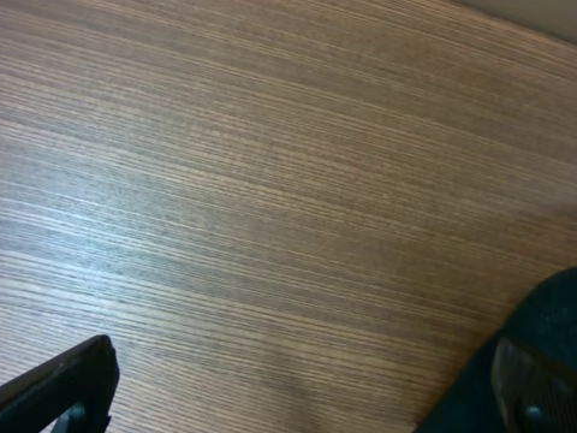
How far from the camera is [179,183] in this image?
22.9cm

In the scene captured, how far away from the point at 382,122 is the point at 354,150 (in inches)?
1.13

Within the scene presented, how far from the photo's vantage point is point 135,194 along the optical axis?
0.226m

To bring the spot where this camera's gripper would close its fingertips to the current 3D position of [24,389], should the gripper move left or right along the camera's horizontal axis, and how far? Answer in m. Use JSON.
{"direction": "left", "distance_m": 0.049}

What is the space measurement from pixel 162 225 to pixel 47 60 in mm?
127

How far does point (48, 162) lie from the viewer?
227mm

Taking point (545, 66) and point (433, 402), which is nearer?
point (433, 402)

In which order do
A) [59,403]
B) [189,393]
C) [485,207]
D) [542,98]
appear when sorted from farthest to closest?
[542,98] > [485,207] > [189,393] > [59,403]

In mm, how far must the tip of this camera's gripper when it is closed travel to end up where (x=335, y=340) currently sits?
125

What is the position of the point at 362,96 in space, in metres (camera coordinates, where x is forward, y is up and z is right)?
(0.251, 0.078, 0.048)

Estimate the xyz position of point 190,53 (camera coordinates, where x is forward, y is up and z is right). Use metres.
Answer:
(0.251, 0.104, -0.062)

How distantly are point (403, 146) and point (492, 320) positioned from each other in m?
0.118

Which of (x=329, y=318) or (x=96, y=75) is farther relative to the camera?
(x=96, y=75)

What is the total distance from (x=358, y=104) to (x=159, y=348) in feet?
0.611

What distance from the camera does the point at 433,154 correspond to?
0.245 metres

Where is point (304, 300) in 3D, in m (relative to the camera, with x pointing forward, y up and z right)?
(0.217, -0.047, 0.009)

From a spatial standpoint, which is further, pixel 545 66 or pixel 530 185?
pixel 545 66

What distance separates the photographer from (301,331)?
213 millimetres

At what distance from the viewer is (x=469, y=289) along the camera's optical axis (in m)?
0.225

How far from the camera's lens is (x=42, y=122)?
0.765 feet

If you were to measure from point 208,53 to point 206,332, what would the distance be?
6.75 inches

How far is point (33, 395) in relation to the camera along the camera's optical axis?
6.9 centimetres

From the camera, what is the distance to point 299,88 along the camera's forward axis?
25.0 centimetres

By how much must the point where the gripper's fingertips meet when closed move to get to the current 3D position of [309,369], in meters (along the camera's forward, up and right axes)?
(0.113, -0.048, 0.008)

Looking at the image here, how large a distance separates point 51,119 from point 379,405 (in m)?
0.247

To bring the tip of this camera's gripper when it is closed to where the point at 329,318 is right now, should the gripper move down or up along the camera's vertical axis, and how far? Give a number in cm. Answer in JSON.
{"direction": "down", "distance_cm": 2.3}

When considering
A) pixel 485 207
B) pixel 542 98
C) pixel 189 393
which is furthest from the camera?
pixel 542 98
